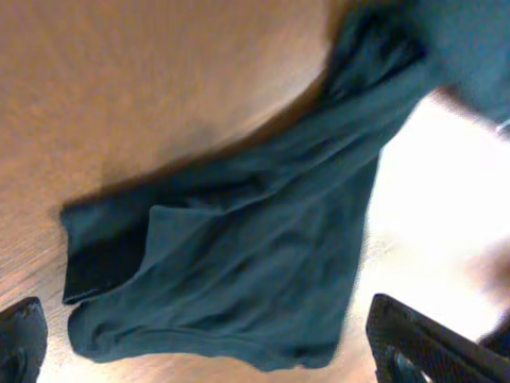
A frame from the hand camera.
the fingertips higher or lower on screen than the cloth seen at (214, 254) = Lower.
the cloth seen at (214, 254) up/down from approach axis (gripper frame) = Down by 4in.
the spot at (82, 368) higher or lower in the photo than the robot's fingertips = Lower.
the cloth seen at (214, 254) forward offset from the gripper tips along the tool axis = 6in.
